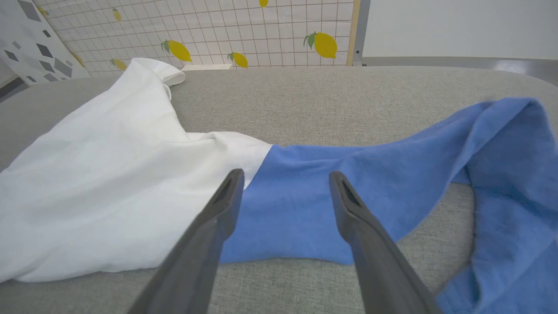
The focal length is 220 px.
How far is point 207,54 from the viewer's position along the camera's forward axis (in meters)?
0.874

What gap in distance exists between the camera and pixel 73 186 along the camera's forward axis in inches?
7.65

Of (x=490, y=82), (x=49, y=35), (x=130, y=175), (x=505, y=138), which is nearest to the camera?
(x=505, y=138)

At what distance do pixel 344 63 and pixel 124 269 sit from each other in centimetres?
85.9

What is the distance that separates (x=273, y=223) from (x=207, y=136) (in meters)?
0.098

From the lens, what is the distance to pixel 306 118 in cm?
24.5

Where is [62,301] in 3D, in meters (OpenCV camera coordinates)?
(-0.160, 0.108, 0.148)

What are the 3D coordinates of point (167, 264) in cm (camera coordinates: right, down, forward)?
(-3.1, 3.1, 5.9)

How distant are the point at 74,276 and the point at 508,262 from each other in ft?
0.976

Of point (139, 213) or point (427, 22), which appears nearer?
point (139, 213)

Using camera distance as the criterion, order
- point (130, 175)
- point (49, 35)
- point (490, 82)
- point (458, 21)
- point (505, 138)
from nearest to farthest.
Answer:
point (505, 138) < point (130, 175) < point (490, 82) < point (458, 21) < point (49, 35)

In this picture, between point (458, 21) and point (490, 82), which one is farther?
point (458, 21)

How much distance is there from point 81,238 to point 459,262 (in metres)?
0.275

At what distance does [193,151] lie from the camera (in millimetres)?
185

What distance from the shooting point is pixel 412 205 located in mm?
152

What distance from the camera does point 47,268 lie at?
6.05 inches

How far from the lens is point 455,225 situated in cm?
15.5

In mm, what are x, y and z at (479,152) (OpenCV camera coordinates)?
(151, -3, 156)

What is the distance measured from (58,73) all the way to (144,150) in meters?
1.428

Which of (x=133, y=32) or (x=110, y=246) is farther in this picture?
(x=133, y=32)

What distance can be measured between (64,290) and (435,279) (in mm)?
266

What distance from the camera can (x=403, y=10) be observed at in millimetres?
773

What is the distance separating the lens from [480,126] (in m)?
0.127
